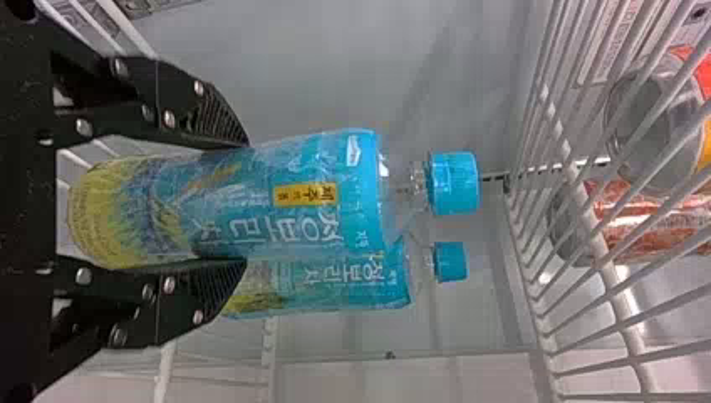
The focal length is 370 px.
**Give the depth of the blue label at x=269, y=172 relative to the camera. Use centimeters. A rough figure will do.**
Estimated at 17 cm.

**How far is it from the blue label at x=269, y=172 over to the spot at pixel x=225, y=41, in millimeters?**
150 mm

